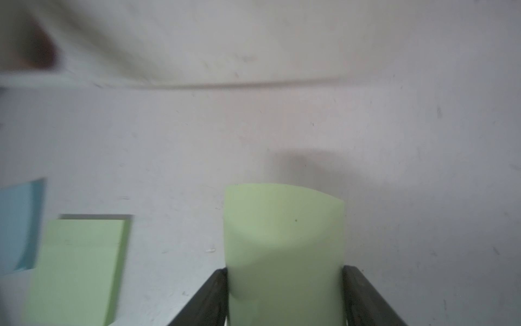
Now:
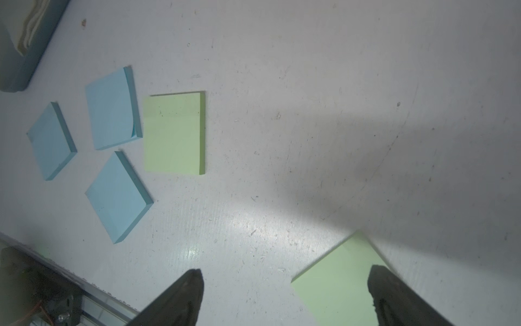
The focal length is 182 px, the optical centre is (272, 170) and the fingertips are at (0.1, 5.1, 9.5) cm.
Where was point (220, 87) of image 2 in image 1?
[151, 213]
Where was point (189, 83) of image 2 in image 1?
[115, 205]
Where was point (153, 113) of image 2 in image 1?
[56, 241]
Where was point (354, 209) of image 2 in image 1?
out of view
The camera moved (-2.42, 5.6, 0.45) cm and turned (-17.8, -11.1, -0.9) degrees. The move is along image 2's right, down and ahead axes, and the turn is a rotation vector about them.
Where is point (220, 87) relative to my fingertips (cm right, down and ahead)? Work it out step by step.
In image 1: (151, 213)
Lens distortion: small, but non-square pixels can throw off triangulation
Estimated depth: about 17.8 cm
Right of the camera: about -5.2 cm
Down from the camera: about -7.6 cm
From the fingertips = (right, down, depth) - fingertips = (-5.2, -7.6, 17.8) - (0.1, 5.1, 9.5) = (-5.3, -12.7, 8.3) cm
Would the fingertips close on that exact spot? no
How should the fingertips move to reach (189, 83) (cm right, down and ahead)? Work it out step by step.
In image 1: (115, 205)
Lens distortion: small, but non-square pixels can throw off triangulation
Estimated depth: about 18.8 cm
Right of the camera: about -8.7 cm
Down from the camera: about -8.4 cm
From the fingertips = (right, down, depth) - fingertips = (-8.7, -8.4, 18.8) - (0.1, 5.1, 9.5) = (-8.8, -13.5, 9.3) cm
Would the fingertips close on that exact spot? no
